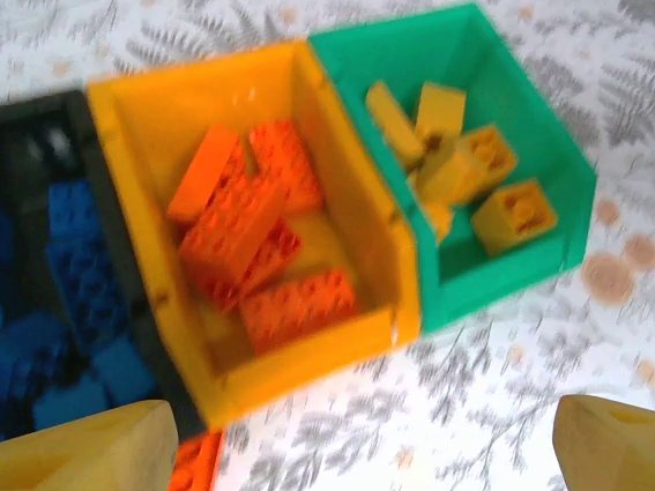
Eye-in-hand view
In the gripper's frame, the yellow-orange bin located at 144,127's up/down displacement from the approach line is 2.6 cm up.
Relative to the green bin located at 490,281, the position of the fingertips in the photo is lower.
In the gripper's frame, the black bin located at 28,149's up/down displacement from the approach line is 1.9 cm up.
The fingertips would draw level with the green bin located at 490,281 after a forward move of 15.9 cm.
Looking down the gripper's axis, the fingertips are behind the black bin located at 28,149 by 16.3 cm.
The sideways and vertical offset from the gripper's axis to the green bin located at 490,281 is 7.6 cm right and 5.6 cm down.
